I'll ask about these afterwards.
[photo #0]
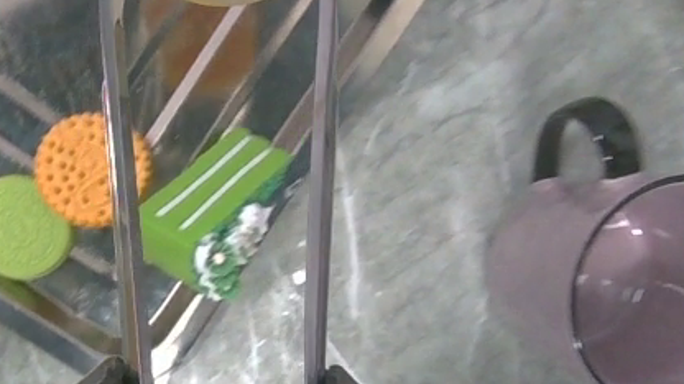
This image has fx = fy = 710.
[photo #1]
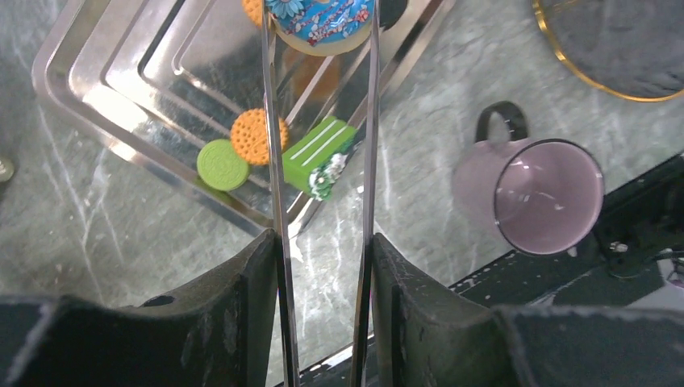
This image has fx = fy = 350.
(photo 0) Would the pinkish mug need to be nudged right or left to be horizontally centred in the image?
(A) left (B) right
(A) left
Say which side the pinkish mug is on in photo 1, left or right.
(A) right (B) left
(A) right
